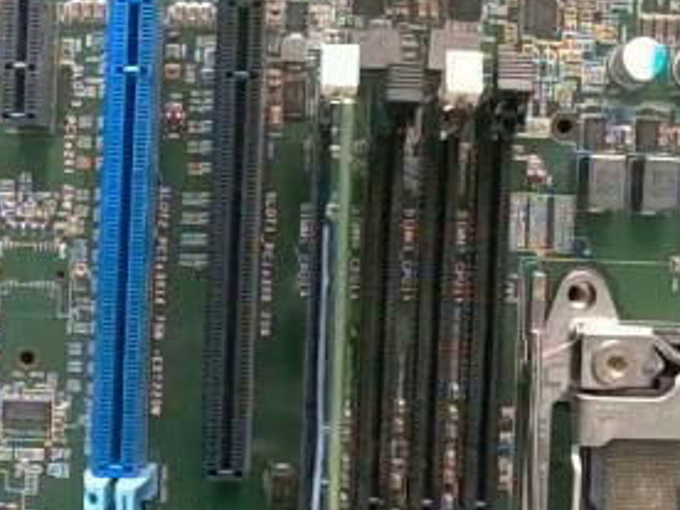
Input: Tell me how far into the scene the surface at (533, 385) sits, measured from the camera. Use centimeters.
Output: Around 19.0 centimeters.
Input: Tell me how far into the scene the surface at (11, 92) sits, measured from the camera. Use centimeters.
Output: Around 17.8 centimeters.
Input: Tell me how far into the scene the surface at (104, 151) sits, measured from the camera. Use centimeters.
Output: Around 18.0 centimeters.
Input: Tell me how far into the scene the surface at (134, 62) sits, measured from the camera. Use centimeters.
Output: Around 18.2 centimeters.
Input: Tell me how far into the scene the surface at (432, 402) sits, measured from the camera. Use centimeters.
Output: Around 19.0 centimeters.
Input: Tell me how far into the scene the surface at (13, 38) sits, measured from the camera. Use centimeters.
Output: Around 17.9 centimeters.
